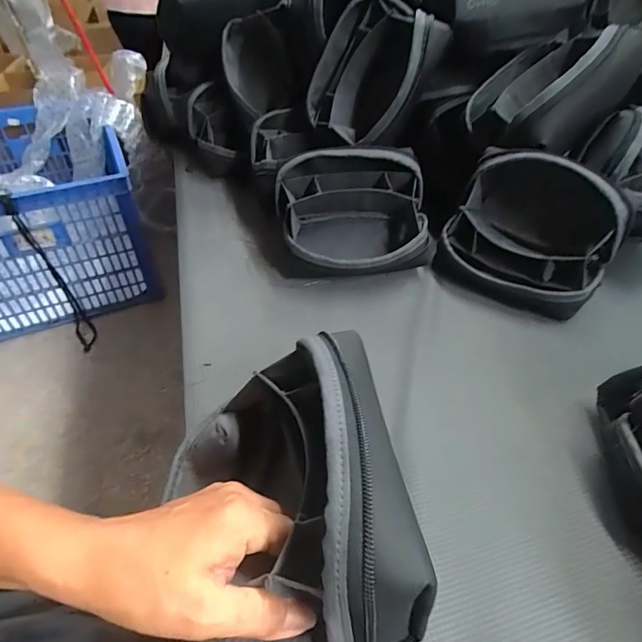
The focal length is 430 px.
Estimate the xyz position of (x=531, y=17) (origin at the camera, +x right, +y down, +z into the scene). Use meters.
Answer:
(0.243, -0.350, 0.492)

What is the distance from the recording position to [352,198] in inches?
19.09

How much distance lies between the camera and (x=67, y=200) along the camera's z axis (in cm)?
147.1

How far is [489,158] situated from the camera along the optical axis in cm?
45.0

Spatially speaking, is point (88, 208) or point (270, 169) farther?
point (88, 208)

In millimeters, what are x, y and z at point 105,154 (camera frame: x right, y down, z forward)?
(-1045, -804, 2061)

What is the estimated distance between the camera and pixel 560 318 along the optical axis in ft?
1.450

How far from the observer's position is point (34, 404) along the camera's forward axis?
1452 mm

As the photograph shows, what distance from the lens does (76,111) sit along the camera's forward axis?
6.895 ft

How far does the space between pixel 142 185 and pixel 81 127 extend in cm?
41.0

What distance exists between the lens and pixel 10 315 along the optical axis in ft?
5.298

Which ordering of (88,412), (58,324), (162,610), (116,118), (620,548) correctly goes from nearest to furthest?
(162,610), (620,548), (88,412), (58,324), (116,118)

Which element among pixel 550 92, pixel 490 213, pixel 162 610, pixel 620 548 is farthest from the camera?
pixel 490 213

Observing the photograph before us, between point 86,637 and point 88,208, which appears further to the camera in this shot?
point 88,208

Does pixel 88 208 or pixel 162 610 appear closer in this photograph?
pixel 162 610

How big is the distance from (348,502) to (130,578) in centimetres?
10.0

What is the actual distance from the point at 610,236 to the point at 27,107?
2792mm

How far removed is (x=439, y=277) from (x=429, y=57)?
0.238 m

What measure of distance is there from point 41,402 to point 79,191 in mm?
734

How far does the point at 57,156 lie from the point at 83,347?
1.338 m

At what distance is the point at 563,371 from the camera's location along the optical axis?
1.339 feet

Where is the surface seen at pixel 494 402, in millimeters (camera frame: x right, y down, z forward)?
(163, 76, 399)

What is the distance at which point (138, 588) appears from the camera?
18.1cm
